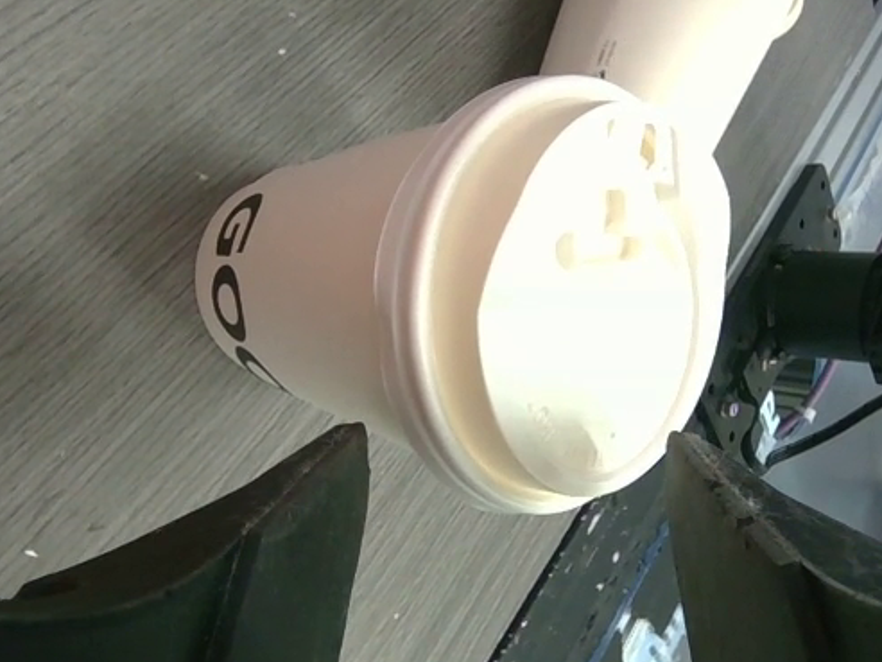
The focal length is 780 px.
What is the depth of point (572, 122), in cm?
13.3
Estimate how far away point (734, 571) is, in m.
0.10
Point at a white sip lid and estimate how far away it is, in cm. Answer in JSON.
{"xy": [592, 300], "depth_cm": 14.9}
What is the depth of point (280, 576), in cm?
9.5
